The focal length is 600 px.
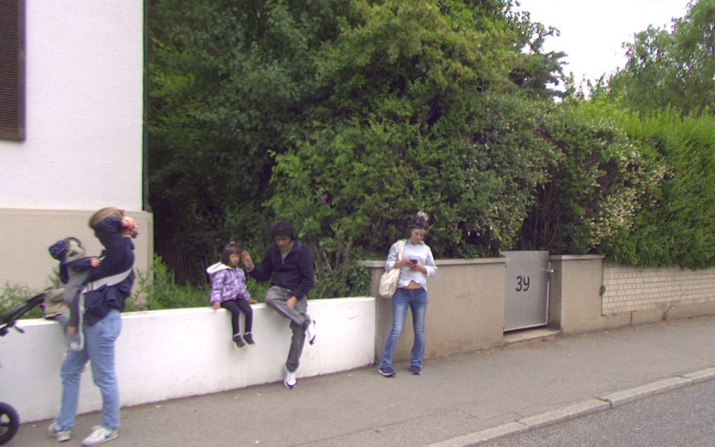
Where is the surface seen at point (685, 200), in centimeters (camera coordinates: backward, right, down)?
(-921, 514, -34)

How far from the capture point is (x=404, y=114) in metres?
6.71

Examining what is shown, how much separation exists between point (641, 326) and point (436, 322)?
4.00m

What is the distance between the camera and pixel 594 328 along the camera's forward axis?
8514 millimetres

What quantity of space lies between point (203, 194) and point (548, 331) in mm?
6485

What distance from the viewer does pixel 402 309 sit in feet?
19.7

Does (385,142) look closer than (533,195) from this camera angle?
Yes

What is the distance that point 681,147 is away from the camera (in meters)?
9.26

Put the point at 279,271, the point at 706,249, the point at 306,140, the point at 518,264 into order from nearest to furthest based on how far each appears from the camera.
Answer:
the point at 279,271 → the point at 306,140 → the point at 518,264 → the point at 706,249

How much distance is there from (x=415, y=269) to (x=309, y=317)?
4.28 feet

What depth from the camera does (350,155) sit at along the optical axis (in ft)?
23.5

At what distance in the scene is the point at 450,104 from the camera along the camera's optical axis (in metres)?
6.56

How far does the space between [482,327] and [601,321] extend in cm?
253

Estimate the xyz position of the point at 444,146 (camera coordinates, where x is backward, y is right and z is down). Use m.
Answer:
(-6.50, 0.94, -0.80)

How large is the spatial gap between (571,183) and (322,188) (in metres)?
3.29

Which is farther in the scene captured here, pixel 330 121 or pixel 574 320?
pixel 574 320

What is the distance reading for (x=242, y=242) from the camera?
17.8 ft

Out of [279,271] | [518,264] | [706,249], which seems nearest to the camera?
[279,271]

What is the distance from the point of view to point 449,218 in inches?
259

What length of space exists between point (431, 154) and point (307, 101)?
180 centimetres

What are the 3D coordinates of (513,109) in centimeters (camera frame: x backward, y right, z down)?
(-694, 181, -127)

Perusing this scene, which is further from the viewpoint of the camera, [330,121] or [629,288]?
[629,288]

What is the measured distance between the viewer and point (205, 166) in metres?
10.7
